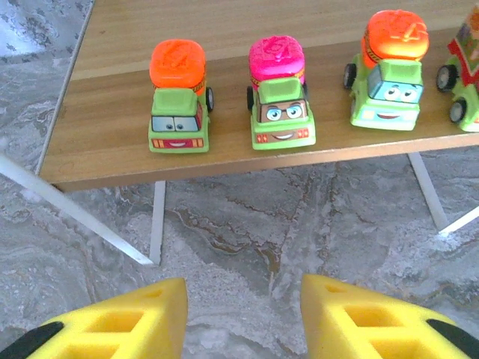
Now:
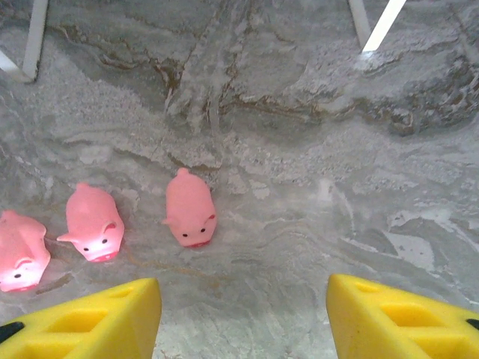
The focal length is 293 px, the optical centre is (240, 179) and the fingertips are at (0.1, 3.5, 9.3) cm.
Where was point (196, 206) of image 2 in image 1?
out of view
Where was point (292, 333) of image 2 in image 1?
out of view
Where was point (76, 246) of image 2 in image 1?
out of view
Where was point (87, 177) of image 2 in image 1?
out of view
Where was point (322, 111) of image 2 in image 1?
[410, 295]
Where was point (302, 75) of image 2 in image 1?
[387, 257]
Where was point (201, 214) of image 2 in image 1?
out of view
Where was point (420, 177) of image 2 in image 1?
out of view
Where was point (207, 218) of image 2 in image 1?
out of view
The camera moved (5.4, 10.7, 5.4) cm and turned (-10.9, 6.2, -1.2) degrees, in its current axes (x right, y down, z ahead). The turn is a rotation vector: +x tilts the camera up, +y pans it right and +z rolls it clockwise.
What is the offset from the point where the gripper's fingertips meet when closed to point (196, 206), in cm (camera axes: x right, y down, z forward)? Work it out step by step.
Match in image 1: out of view, so can't triangulate
Estimated depth: about 17.9 cm
Right of the camera = (x - centre x) * depth / focal length = (196 - 240) * 17.9 / 293 = -2.7 cm
Down from the camera = (y - centre y) * depth / focal length = (206 - 179) * 17.9 / 293 = 1.6 cm
From the fingertips = (right, down, depth) - fingertips = (-2.7, 1.6, 17.9) - (0.1, 3.5, 9.3) = (-2.8, -1.9, 8.6) cm
Would closing now pinch that exact spot? no
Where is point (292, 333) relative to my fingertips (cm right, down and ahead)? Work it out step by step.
Match in image 1: out of view, so can't triangulate
Estimated depth: about 18.0 cm
Right of the camera = (x - centre x) * depth / focal length = (292 - 240) * 18.0 / 293 = 3.2 cm
Down from the camera = (y - centre y) * depth / focal length = (333 - 179) * 18.0 / 293 = 9.5 cm
From the fingertips = (right, down, depth) - fingertips = (3.2, 9.5, 18.0) - (0.1, 3.5, 9.3) = (3.1, 6.0, 8.7) cm
Would closing now pinch that exact spot? no
